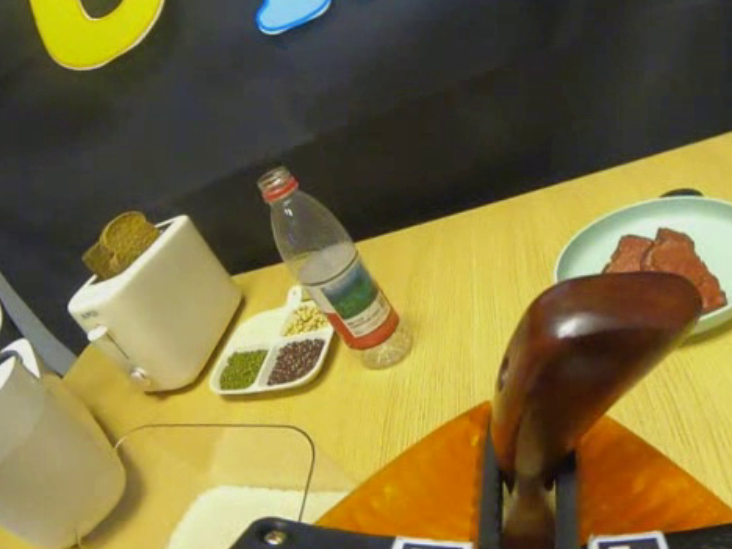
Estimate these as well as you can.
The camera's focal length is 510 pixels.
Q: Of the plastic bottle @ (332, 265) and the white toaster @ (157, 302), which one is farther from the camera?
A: the white toaster
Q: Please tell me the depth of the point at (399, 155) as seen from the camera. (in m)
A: around 0.671 m
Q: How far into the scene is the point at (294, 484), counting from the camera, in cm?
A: around 39.0 cm
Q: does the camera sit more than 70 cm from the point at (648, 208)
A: no
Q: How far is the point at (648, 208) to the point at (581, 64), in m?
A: around 0.272 m
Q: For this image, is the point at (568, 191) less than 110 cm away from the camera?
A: yes
